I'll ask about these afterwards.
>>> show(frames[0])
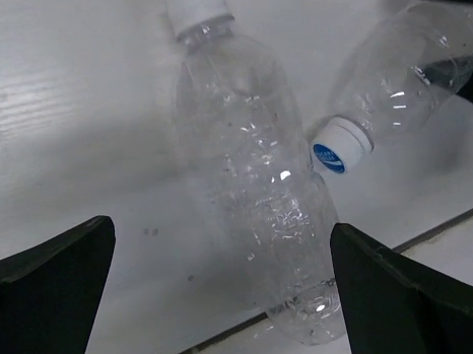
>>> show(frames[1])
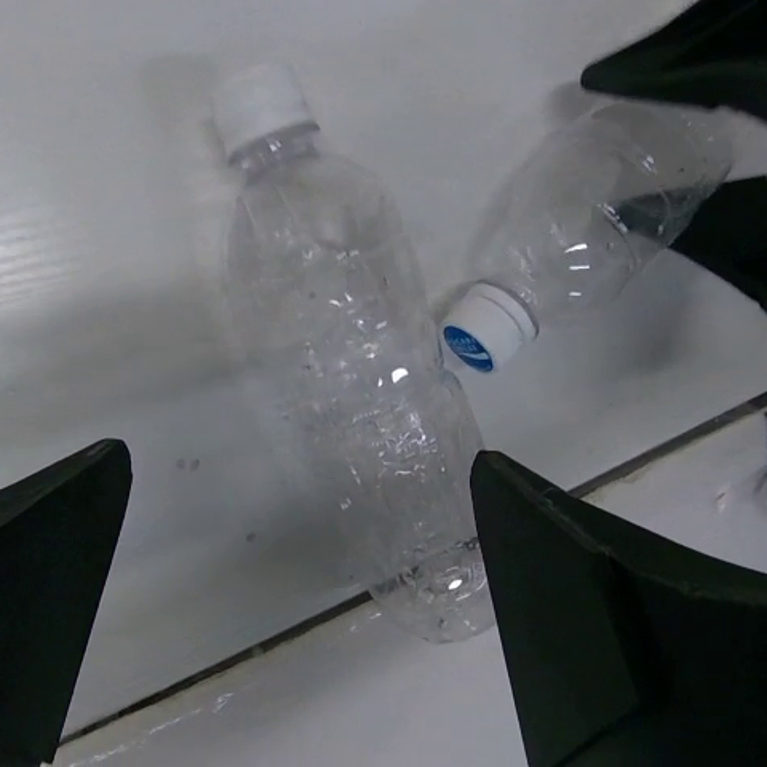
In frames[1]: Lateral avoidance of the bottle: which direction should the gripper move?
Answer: Left.
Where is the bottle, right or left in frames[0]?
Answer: Right.
